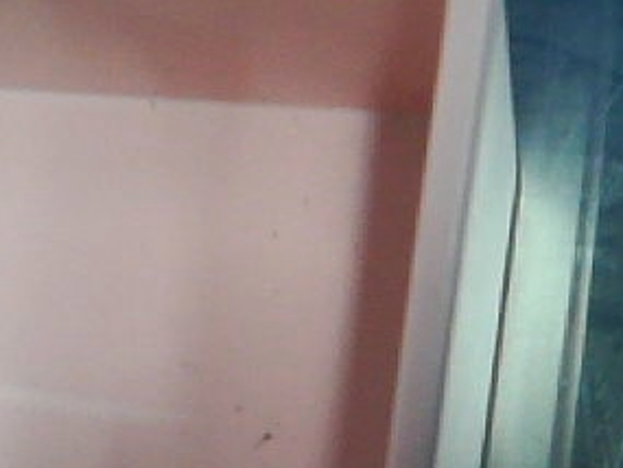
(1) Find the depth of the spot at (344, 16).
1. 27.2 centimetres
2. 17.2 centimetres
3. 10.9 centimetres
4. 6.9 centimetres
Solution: 2
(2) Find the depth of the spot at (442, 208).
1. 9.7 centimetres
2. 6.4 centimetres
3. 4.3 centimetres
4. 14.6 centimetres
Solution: 1
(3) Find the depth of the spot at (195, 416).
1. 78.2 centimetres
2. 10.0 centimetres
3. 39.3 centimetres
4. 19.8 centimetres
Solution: 4
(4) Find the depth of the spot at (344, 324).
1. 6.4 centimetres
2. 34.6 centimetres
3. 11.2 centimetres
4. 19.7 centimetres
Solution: 4
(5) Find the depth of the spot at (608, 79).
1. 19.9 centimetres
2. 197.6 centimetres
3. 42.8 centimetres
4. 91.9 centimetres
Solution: 1
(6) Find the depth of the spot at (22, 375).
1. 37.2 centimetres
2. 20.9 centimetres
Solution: 2
